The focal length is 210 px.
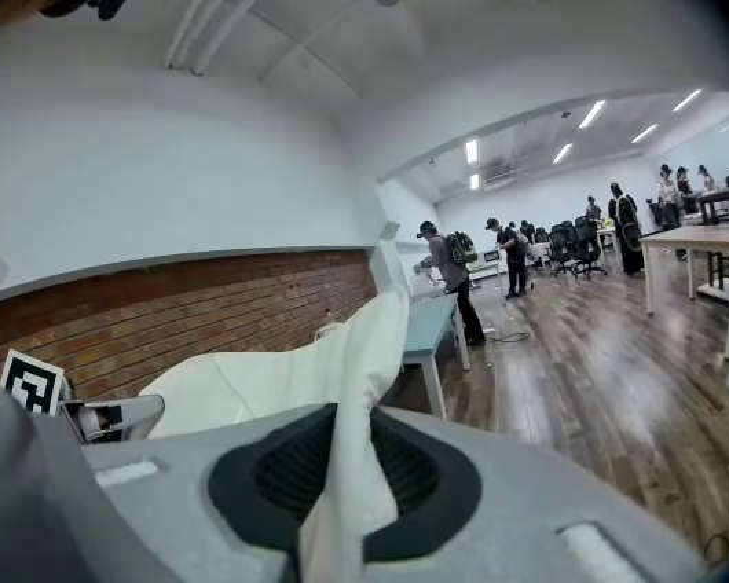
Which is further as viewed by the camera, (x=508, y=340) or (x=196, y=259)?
(x=508, y=340)

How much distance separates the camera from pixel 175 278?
28.59 inches

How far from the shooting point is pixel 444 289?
248.1 centimetres

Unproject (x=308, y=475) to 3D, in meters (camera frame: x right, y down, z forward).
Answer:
(-0.024, 0.085, 0.074)

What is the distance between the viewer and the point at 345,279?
186.9 centimetres

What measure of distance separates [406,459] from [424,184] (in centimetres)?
538.7

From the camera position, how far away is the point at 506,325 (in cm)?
262.0

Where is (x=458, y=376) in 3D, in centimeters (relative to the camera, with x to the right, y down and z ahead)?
(91.0, 79.3, 183.0)

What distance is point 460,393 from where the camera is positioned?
156.7 centimetres

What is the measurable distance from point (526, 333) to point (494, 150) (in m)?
4.058

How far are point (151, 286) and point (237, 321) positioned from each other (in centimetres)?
43.7

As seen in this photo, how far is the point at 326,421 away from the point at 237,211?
1.172 metres

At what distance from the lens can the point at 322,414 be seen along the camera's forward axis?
9.2 cm

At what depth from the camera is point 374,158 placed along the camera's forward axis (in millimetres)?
2088

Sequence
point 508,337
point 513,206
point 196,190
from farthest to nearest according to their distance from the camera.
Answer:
1. point 513,206
2. point 508,337
3. point 196,190

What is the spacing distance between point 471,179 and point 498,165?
2.975 feet

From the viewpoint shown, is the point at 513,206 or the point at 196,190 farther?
the point at 513,206

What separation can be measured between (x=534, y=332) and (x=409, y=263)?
6.374ft

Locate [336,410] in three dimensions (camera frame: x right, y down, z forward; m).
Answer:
(-0.014, 0.063, 0.100)

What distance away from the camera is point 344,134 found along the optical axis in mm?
2179

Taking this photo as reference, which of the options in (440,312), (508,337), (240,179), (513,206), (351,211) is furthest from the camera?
(513,206)

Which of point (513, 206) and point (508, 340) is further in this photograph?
point (513, 206)

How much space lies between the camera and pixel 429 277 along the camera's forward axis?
285.4 centimetres
